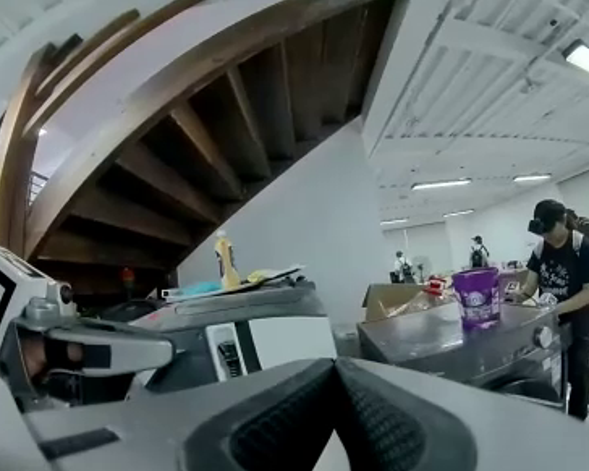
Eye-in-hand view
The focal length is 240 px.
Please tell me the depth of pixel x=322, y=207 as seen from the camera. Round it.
2.0 metres
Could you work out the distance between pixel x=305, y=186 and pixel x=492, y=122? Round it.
2.7 metres
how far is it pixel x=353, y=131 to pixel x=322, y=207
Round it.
0.8 metres
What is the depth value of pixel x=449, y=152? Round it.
3.2 metres
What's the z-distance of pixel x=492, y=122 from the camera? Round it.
2.4 metres
